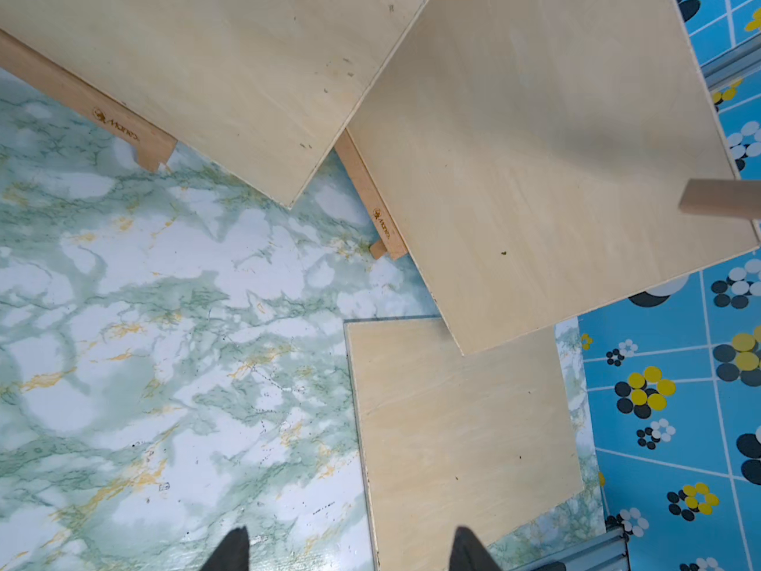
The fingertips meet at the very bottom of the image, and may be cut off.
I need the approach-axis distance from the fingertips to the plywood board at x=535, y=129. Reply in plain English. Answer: To be level with the plywood board at x=535, y=129, the gripper must still advance 37.4 centimeters.
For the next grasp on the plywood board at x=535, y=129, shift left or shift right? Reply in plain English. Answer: With respect to the fingers, the plywood board at x=535, y=129 is located on the right.
